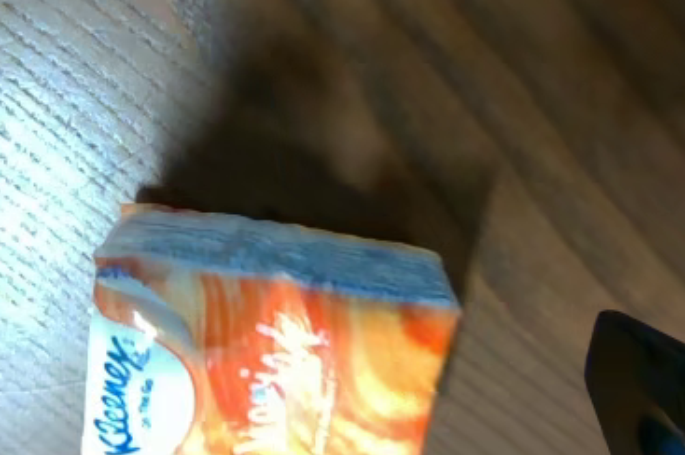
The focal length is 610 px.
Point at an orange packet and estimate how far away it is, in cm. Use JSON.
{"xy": [273, 329], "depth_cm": 11.6}
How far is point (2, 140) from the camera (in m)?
0.14
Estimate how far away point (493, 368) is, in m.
0.15
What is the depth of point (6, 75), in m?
0.13
